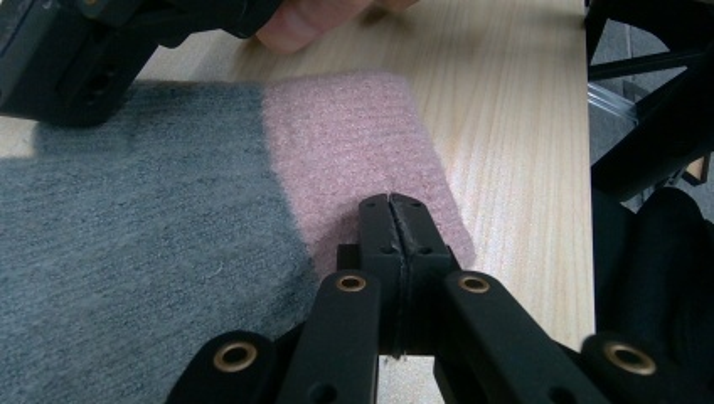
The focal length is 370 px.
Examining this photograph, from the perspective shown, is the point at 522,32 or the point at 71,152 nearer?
the point at 71,152

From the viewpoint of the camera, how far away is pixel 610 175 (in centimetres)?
34.6

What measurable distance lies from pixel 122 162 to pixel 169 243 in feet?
0.095

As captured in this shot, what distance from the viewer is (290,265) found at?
3.63 inches

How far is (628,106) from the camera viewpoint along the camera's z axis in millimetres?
1213

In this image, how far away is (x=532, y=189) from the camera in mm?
153

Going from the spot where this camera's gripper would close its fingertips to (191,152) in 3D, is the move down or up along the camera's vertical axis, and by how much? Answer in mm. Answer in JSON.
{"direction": "up", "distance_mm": 23}

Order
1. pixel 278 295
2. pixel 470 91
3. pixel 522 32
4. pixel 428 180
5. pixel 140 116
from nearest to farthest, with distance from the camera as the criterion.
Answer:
pixel 278 295 → pixel 140 116 → pixel 428 180 → pixel 470 91 → pixel 522 32

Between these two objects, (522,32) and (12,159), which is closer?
(12,159)

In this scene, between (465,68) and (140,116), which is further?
(465,68)

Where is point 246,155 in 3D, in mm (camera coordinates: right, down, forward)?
(-37, -16, 122)

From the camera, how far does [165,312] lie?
0.095 meters

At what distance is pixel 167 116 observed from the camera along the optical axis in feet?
0.385

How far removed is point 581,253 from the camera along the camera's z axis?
0.147 meters

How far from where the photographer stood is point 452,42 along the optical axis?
175mm

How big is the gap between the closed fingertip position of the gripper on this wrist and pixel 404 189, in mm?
22

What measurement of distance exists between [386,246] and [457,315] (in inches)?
0.90

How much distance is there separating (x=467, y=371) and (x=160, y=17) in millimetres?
100

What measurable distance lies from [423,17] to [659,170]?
271 mm

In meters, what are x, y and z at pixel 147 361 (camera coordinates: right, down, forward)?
(-0.052, 0.039, 0.090)

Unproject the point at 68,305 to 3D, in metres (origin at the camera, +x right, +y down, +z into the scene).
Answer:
(-0.071, 0.026, 0.090)

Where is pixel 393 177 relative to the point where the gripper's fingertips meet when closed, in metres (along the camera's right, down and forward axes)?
(0.003, -0.016, 0.017)

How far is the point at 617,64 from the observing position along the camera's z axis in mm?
1205

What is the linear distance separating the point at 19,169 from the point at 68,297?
39 millimetres

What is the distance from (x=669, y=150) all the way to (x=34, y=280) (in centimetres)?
39.4

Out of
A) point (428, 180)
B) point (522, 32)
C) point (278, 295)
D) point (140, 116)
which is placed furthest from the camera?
point (522, 32)

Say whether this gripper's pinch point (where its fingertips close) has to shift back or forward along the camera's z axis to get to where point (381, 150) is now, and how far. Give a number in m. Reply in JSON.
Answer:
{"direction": "forward", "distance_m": 0.023}
